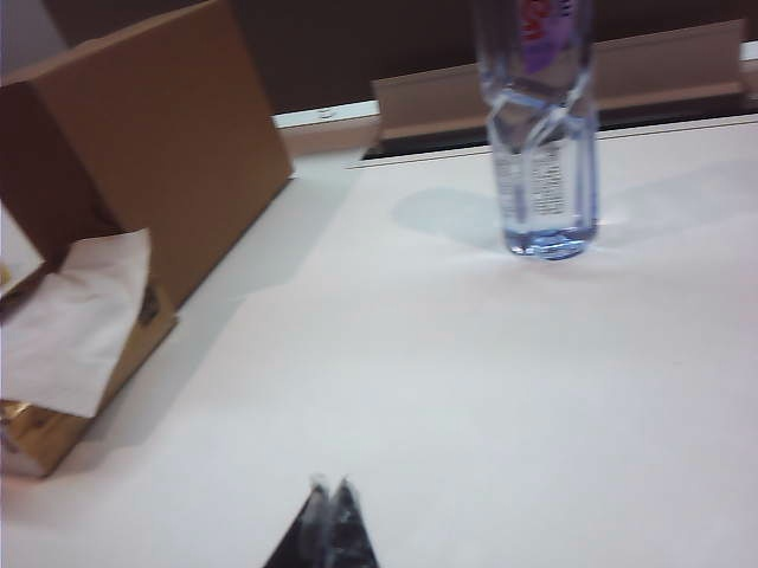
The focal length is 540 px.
- If a marble started at the bottle at <533, 42> and rolled straight toward the right edge of the photo, would it cross the photo's centre line?
A. yes
B. no
- B
- In photo terms, if a rope tied to the bottle at <533, 42> is pulled leftwards, does the bottle at <533, 42> move away from the centre or toward the centre?
A. away from the centre
B. toward the centre
- B
